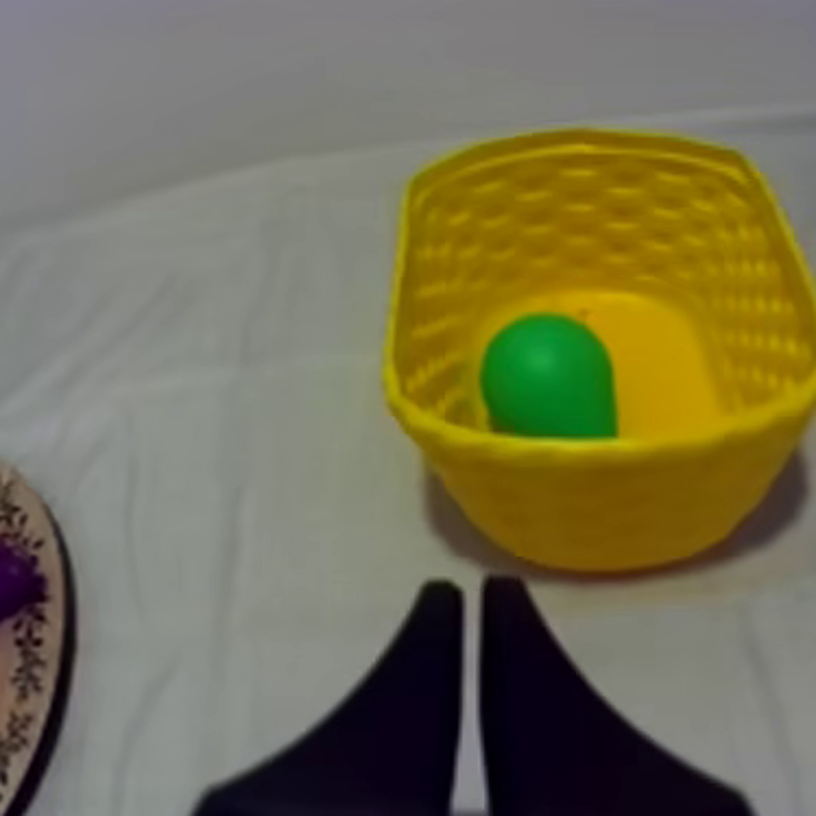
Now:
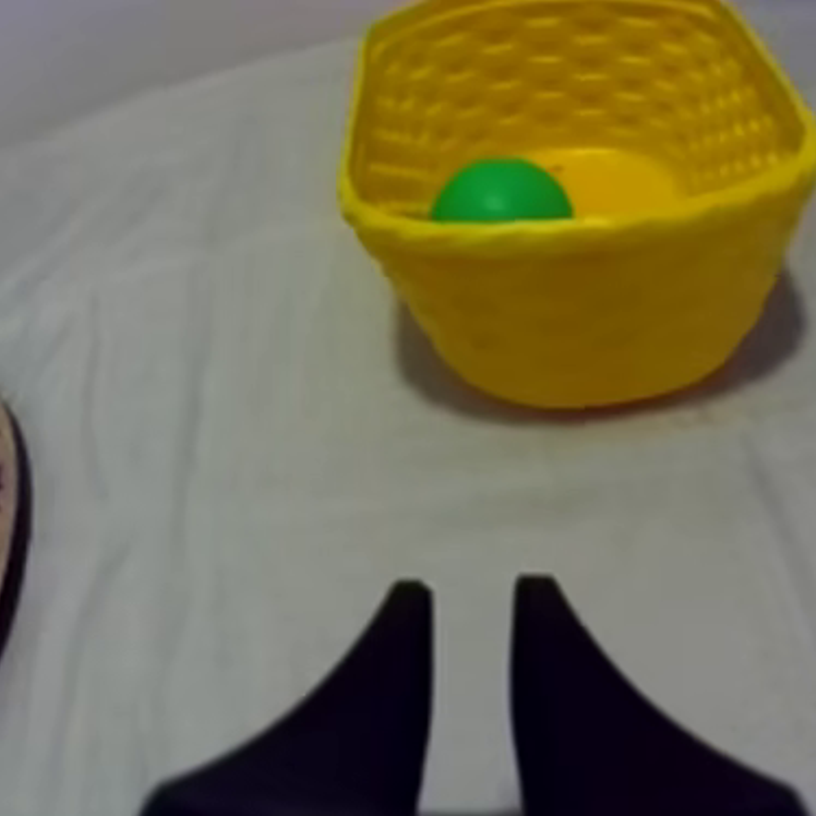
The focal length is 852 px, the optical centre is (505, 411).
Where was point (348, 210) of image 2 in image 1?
[393, 404]
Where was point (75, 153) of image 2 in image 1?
[113, 238]
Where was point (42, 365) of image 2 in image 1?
[83, 471]
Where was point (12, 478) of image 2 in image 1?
[58, 593]
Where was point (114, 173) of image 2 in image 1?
[152, 267]
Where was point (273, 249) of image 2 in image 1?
[309, 376]
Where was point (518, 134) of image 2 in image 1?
[549, 274]
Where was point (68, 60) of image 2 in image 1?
[109, 140]
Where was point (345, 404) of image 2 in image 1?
[377, 549]
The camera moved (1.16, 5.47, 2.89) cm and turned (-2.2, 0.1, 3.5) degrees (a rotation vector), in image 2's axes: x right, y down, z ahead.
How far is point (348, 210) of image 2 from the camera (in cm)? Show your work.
In image 1: (393, 404)
Lens distortion: small
With the camera's turn undone = (393, 404) rotated by (2.2, -0.1, -3.5) degrees = (390, 378)
Parallax in y = 378 - 210 = 168 px
Pixels from centre = 378 - 411 = -33 px
Depth = (focal length * move down - pixels from centre * move ahead) / parallax = (852 * 5.47 - (-33) * 2.89) / 168 = (4660.44 - (-95.37)) / 168 = 4755.81 / 168 = 28.3 cm
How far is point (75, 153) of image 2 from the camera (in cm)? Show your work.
In image 1: (113, 238)
Lens distortion: too large to triangulate
Depth by eye: about 53.8 cm
